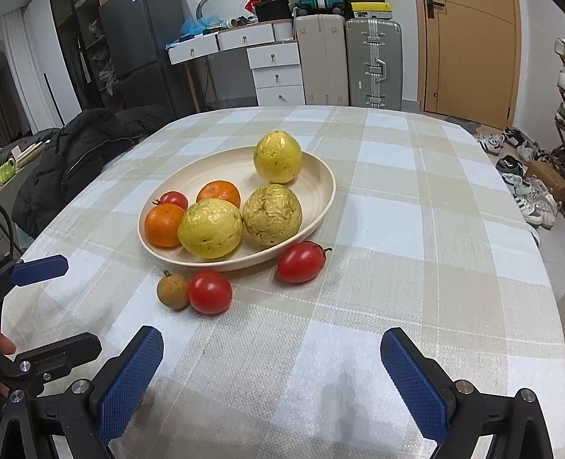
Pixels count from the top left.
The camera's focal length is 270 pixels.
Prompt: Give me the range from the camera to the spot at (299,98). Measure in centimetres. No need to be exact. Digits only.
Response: 199

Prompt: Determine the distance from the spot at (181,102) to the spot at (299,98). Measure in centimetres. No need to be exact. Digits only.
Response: 113

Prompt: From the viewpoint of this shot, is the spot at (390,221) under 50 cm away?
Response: yes

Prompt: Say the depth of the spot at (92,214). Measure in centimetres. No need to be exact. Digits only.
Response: 35

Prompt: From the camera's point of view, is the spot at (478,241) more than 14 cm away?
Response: yes

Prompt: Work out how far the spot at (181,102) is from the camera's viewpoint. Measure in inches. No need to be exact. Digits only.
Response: 87

